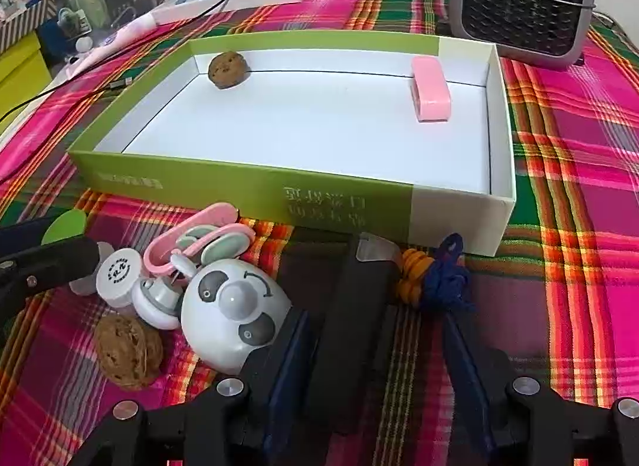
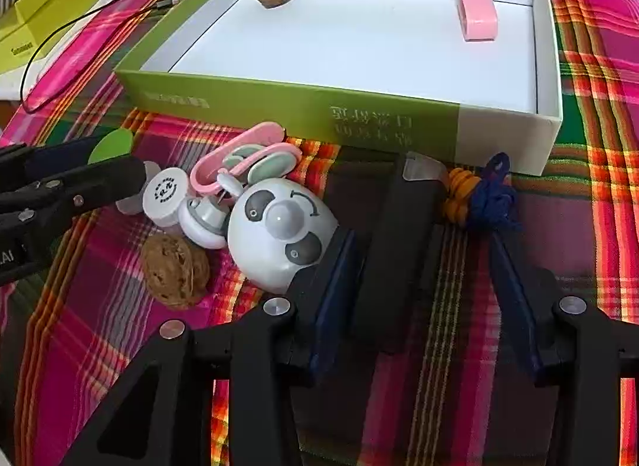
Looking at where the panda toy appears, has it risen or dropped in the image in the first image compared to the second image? dropped
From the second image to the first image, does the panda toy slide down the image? yes
